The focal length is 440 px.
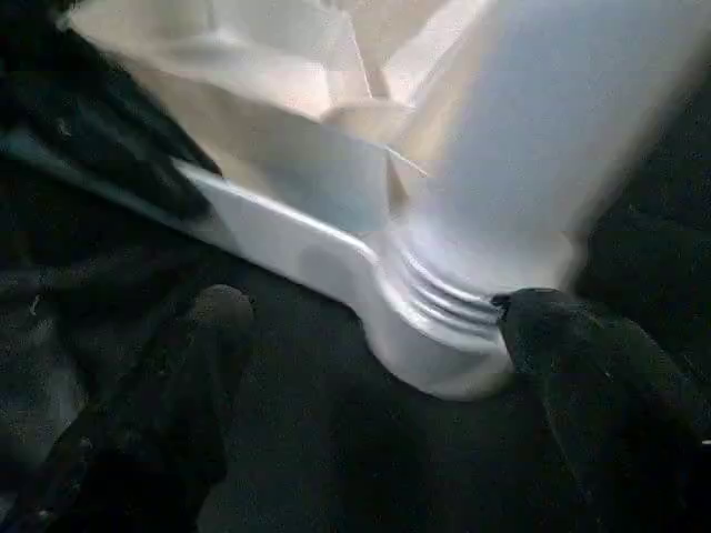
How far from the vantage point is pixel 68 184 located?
0.213m

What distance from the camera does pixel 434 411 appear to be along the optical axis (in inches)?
6.51

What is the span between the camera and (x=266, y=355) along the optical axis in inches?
6.74

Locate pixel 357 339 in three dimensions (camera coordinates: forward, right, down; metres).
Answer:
(0.182, 0.000, 0.028)

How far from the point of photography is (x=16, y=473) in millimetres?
133

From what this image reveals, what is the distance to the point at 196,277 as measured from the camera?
19.0 centimetres

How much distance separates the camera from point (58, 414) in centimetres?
14.6

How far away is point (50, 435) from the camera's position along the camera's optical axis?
141 mm

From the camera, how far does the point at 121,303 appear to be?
0.177 metres
